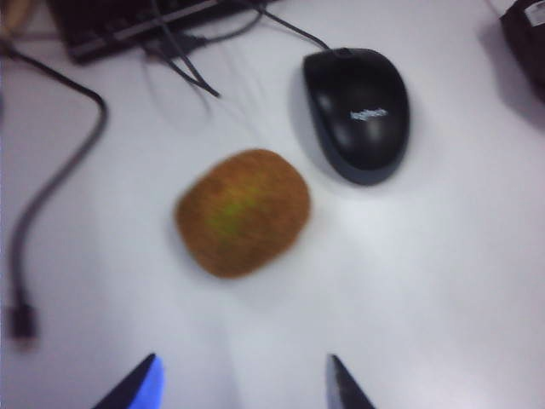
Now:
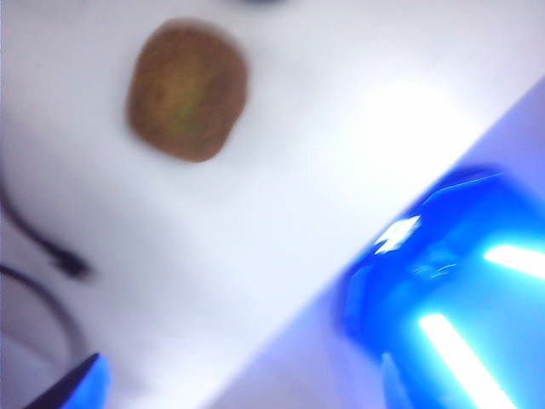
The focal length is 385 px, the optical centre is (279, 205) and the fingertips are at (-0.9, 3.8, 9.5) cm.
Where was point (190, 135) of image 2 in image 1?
[221, 234]
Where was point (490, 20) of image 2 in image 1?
out of view
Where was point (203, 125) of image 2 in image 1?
[240, 231]
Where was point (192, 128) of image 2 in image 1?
[227, 228]
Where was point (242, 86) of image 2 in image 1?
[297, 224]
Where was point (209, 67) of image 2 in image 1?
[273, 187]
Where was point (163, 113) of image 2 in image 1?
[210, 205]
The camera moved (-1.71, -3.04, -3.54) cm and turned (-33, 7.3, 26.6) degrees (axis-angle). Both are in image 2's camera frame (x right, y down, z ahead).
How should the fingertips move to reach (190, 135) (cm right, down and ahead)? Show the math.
Match in image 1: (221, 234)
Lens distortion: small
Without the rotation = (221, 234) rotated by (33, -7.3, -26.6) degrees = (126, 42)
Shift in y = 42 - 135 = -93 px
Pixels from centre = 42 - 205 = -163 px
Depth = (focal length · move down - pixels from centre · move ahead) / shift = (385 · (-3.04) - (-163) · (-3.54)) / (-93) = (-1170.4 - 577.02) / (-93) = -1747.42 / (-93) = 18.8 cm
Right of the camera = (x - centre x) · depth / focal length = (190 - 279) · 18.8 / 385 = -4.3 cm
Down from the camera = (y - centre y) · depth / focal length = (135 - 205) · 18.8 / 385 = -3.4 cm
Offset = (right, down, depth) - fingertips = (-4.3, -3.4, 18.8) - (-0.9, 3.8, 9.5) = (-3.4, -7.2, 9.3) cm
Between the fingers? no
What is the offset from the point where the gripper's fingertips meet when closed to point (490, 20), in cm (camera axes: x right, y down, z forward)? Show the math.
Match in image 1: out of view, so can't triangulate
Depth by eye ≈ 22.9 cm
Right of the camera ≈ 12.4 cm
Down from the camera ≈ -11.0 cm
Offset = (right, down, depth) - fingertips = (12.4, -11.0, 22.9) - (-0.9, 3.8, 9.5) = (13.3, -14.8, 13.4) cm
Between the fingers? no
